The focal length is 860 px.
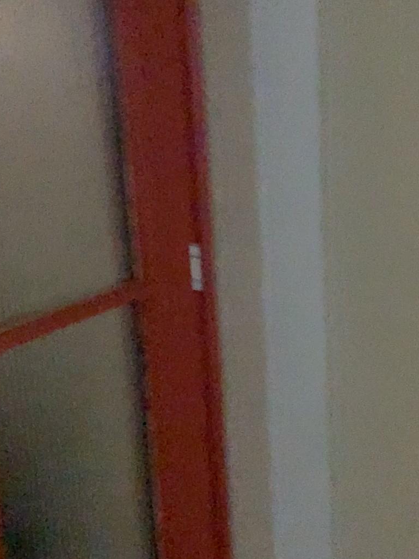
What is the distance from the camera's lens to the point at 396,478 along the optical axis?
1.92 m

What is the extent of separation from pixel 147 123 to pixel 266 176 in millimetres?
310

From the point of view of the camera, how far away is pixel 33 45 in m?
1.71

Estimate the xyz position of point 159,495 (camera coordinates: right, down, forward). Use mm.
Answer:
(-92, 401, 1624)

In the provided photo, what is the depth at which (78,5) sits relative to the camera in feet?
5.39

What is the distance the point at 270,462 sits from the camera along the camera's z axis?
1.81m

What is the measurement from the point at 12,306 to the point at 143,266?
1.32 ft

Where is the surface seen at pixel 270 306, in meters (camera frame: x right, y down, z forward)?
(0.12, 0.06, 1.77)

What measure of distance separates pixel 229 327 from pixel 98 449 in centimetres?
44

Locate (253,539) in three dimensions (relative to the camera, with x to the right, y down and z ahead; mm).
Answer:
(94, 548, 1826)

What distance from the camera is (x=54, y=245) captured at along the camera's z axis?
1803 mm

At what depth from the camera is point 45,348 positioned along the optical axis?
187 centimetres

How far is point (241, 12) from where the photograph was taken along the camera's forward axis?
5.01ft

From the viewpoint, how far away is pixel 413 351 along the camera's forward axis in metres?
1.82

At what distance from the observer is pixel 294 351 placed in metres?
1.84
